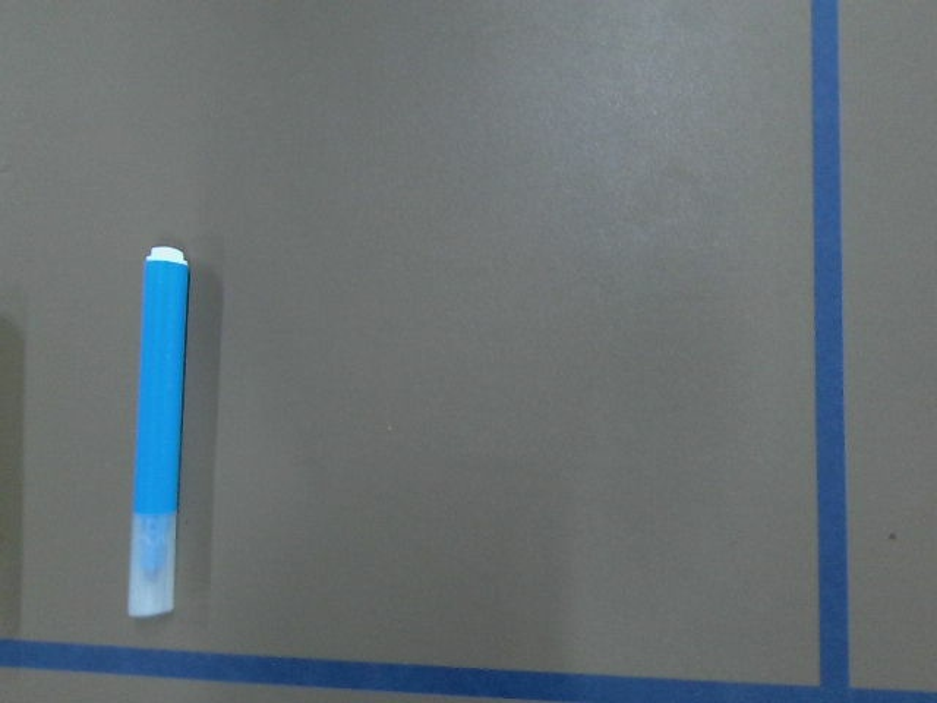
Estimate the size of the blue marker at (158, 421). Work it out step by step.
Actual size ≈ 13.6 cm
Endpoints: (150, 615), (167, 248)
Size in the image = sqrt((167 - 150)^2 + (615 - 248)^2) = 367 px
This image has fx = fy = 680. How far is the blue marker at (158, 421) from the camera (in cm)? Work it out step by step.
Distance from the camera = focal length * actual size / size in the image = 680 * 13.6 / 367 = 25.2 cm
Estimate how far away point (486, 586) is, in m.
0.25
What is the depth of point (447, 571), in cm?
25.0
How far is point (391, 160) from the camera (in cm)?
26.8
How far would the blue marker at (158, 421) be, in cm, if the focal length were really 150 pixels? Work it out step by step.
Distance from the camera = focal length * actual size / size in the image = 150 * 13.6 / 367 = 5.6 cm
